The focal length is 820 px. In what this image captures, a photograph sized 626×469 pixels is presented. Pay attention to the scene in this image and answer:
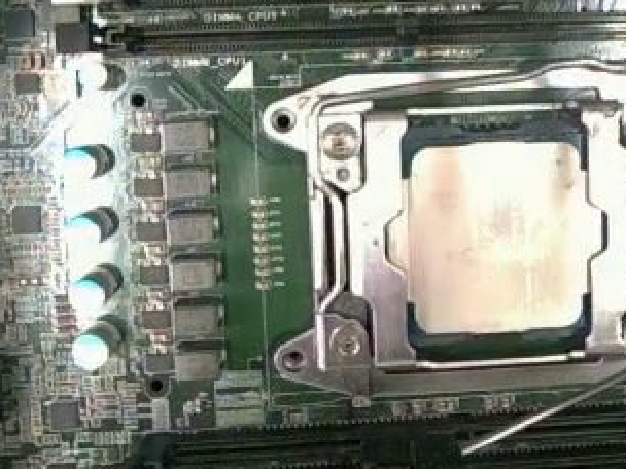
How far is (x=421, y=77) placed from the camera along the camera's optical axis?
0.185 meters

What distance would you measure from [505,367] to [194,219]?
81mm

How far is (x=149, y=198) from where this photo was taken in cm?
19.0

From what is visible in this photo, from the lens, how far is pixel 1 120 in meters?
0.187

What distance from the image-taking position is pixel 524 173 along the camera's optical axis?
0.597ft

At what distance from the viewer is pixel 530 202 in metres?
0.183

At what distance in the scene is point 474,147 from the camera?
18.1 centimetres

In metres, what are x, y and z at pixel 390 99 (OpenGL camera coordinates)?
(0.018, 0.031, -0.185)

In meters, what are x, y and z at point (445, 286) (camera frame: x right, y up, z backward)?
(0.031, -0.012, -0.187)

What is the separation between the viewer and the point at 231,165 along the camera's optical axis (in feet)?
0.622

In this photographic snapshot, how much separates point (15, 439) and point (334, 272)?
8.5 centimetres

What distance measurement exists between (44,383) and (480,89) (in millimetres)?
123

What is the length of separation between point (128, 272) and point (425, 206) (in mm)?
70

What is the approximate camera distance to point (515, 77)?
0.184 m

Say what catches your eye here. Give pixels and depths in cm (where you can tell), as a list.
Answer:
- thin wire lever [507,433]
- cpu [497,235]: 18.5 cm
